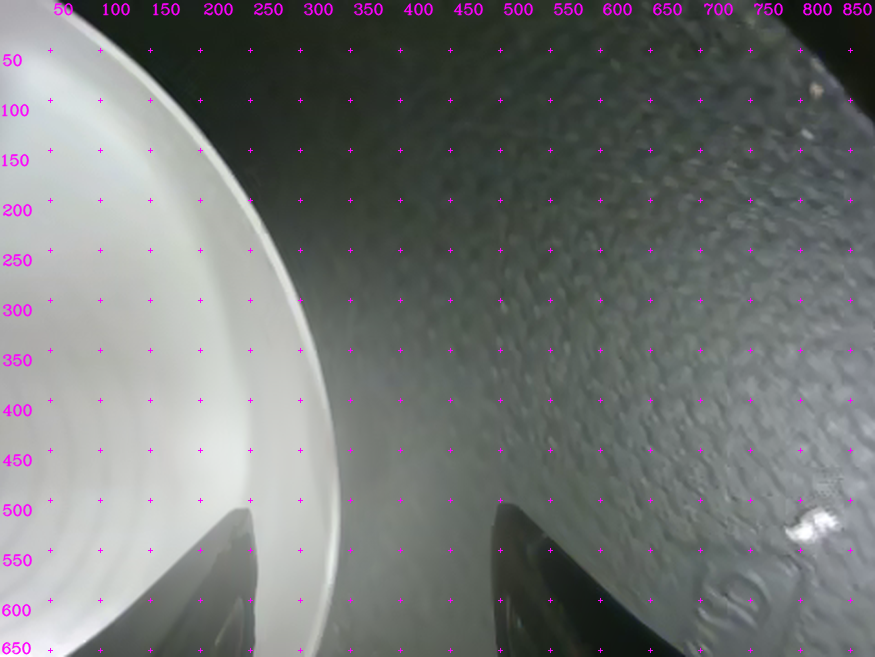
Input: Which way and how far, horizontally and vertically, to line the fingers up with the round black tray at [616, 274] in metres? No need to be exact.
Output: right: 0.05 meters / up: 0.03 meters
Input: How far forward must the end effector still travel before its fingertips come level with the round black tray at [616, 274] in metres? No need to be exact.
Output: 0.04 meters
